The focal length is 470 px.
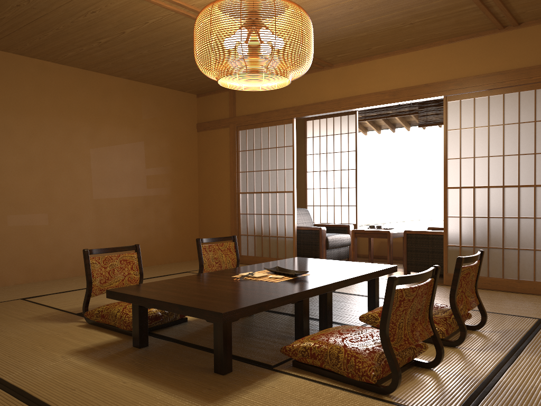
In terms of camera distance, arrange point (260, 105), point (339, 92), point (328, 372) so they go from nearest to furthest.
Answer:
point (328, 372) < point (339, 92) < point (260, 105)

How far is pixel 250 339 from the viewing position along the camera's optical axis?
9.83ft

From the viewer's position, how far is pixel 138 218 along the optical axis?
6304mm

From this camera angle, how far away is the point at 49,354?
2.74 metres

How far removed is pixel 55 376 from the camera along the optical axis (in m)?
2.40

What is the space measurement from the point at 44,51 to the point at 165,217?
260cm

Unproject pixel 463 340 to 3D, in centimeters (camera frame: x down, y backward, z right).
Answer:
(75, -276, 114)

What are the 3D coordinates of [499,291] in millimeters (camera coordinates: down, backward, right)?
(754, -4461, 2181)

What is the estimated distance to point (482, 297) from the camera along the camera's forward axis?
4198mm

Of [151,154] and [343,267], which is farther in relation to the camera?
[151,154]

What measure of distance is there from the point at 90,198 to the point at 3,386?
375 cm

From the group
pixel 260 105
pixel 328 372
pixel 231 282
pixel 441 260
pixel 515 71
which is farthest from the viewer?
pixel 260 105

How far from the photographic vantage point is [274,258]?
20.5 feet

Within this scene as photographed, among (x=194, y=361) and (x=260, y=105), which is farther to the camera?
(x=260, y=105)

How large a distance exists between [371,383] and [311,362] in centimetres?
33

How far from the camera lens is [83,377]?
238cm

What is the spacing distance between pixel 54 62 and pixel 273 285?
4117 mm

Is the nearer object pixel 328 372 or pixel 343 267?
pixel 328 372

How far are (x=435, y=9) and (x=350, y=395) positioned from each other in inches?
131

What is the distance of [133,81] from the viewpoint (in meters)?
6.23

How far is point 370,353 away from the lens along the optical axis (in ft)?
7.47

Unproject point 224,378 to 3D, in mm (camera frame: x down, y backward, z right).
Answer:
(831, -2349, -229)

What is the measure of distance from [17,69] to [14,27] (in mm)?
886
